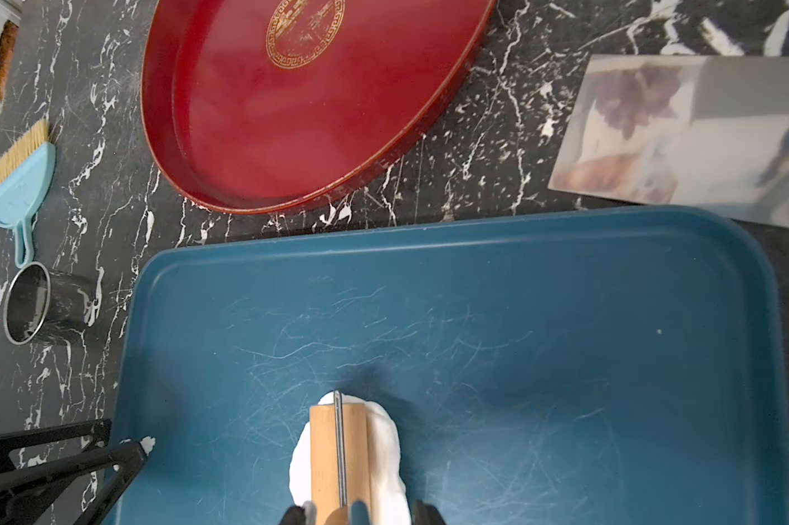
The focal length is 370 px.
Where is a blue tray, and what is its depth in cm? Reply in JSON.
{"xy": [563, 349], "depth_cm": 17.9}
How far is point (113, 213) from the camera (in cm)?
35.5
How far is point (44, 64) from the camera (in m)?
0.470
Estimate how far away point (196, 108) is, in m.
0.325
